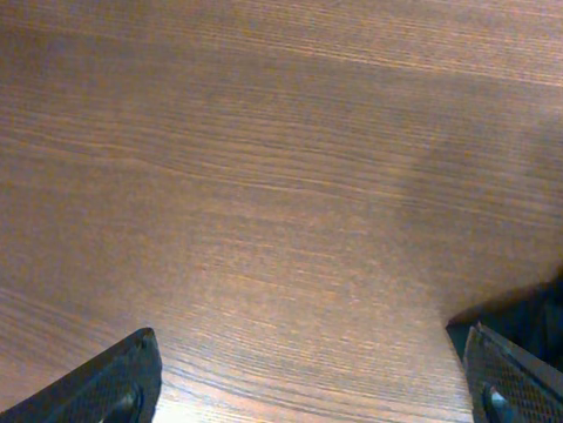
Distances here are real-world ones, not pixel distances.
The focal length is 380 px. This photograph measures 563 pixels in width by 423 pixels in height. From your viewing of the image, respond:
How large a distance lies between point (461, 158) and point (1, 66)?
1.281ft

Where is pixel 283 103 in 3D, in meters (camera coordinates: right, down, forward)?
(0.002, -0.084, 0.299)

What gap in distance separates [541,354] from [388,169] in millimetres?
171

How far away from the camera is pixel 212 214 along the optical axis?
1.001 ft

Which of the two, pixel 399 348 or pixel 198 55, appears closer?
pixel 399 348

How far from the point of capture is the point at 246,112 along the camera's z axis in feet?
0.999

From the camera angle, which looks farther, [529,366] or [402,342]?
[402,342]

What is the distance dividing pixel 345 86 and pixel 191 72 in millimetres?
125

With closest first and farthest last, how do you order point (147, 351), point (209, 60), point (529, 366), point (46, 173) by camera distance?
point (529, 366) → point (147, 351) → point (209, 60) → point (46, 173)

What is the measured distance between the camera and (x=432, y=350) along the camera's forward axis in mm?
269

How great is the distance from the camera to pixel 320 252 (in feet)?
0.945

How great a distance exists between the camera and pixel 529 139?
263 mm

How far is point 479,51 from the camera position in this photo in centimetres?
27.3

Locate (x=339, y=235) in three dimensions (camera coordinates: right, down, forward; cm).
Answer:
(4.4, 1.8, 28.6)

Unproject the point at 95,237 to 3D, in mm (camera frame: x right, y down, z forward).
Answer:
(-150, 21, 323)

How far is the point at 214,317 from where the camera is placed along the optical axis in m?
0.301

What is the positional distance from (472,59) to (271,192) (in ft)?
0.596

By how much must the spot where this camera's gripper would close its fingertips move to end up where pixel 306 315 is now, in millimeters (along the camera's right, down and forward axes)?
(12, 45, 193)

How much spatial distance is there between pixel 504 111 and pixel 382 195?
0.359 feet

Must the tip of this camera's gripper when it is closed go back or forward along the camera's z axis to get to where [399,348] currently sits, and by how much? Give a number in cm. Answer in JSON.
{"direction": "forward", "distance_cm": 17.9}

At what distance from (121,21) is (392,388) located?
0.364 m

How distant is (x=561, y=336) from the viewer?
0.824 feet

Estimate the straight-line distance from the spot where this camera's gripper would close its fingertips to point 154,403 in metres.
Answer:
0.041

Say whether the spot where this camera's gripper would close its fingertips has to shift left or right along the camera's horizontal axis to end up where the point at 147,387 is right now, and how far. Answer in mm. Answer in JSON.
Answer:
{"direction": "left", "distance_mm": 39}

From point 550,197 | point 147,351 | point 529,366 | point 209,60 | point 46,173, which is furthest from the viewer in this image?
point 46,173

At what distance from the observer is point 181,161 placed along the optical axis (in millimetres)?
312

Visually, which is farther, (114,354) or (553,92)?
(553,92)
